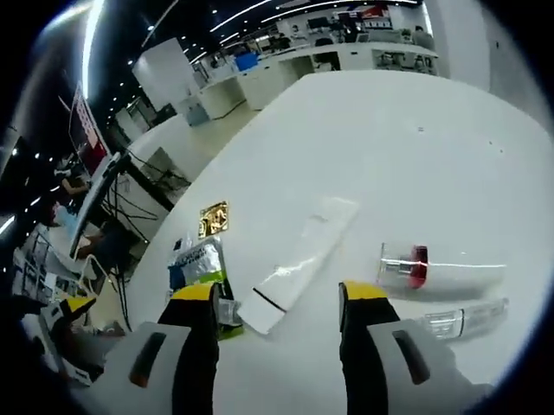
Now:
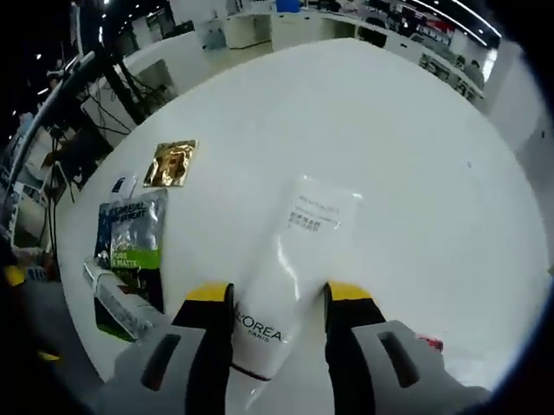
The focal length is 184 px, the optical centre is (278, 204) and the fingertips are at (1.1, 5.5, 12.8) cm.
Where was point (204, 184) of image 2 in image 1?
[244, 227]
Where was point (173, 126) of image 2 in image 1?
[204, 196]
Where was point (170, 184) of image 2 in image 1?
[219, 230]
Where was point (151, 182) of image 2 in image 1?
[204, 234]
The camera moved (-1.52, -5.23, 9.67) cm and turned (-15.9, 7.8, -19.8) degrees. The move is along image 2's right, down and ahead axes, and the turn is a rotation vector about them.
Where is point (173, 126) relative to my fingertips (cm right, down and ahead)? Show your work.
Same point in image 1: (204, 196)
Lens distortion: too large to triangulate
Estimated depth: about 21.2 cm
Right of the camera: about -14.8 cm
Down from the camera: about -11.0 cm
From the fingertips = (right, down, depth) - fingertips = (-14.8, -11.0, 21.2) - (1.1, 5.5, 12.8) = (-15.9, -16.5, 8.4) cm
Would the fingertips close on that exact spot? no
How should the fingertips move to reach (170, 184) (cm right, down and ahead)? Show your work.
Same point in image 1: (219, 230)
Lens distortion: too large to triangulate
Estimated depth: about 16.6 cm
Right of the camera: about -11.1 cm
Down from the camera: about -2.1 cm
From the fingertips = (right, down, depth) - fingertips = (-11.1, -2.1, 16.6) - (1.1, 5.5, 12.8) = (-12.2, -7.6, 3.8) cm
Would the fingertips close on that exact spot? no
